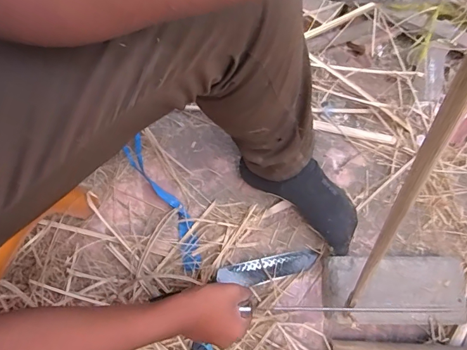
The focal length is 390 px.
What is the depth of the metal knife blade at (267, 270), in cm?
65.6
